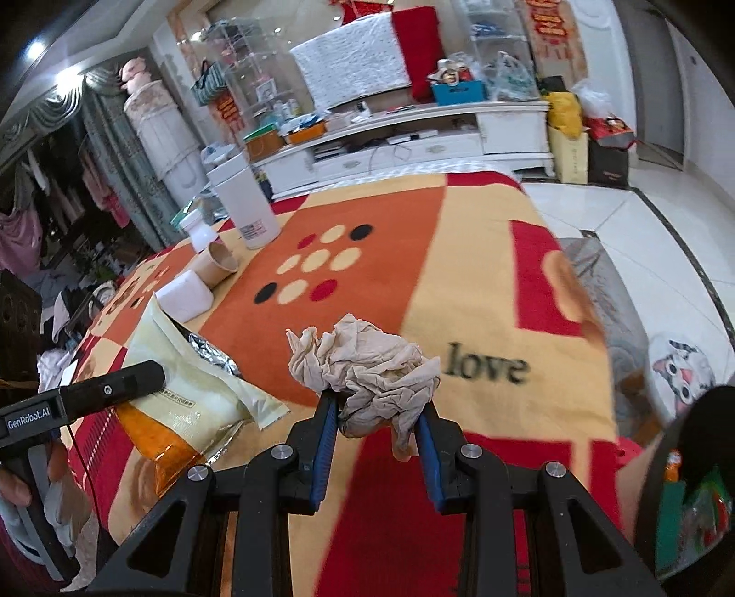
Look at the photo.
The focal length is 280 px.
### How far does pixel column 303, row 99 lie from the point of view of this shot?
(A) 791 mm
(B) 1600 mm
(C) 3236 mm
(B)

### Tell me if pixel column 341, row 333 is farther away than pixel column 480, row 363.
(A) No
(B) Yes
(A)

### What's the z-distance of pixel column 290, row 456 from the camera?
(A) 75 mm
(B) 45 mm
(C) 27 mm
(A)

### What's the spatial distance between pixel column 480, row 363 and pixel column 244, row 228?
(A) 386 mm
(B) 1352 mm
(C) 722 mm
(A)

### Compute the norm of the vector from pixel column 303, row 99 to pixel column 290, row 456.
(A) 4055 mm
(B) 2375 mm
(B)

